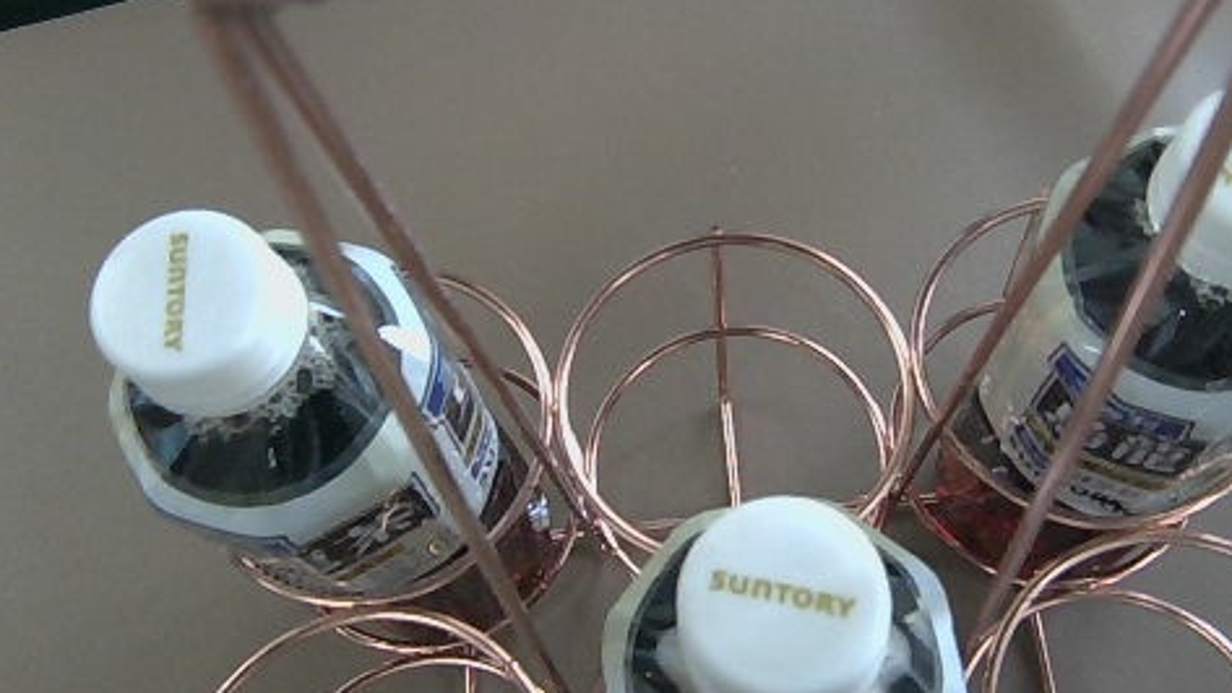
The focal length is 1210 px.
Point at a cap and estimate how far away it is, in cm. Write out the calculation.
Position in the image: (196, 308)
Opposite edges: (123, 243), (275, 382)
Size in pixels = √((275 - 123)² + (382 - 243)²) = 206 px
Physical size ≈ 3.2 cm
Distance = focal length × physical size / size in pixels = 1210 × 3.2 / 206 = 18.8 cm
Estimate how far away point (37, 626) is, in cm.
38.6
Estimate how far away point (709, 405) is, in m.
0.41
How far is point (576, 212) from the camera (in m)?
0.44
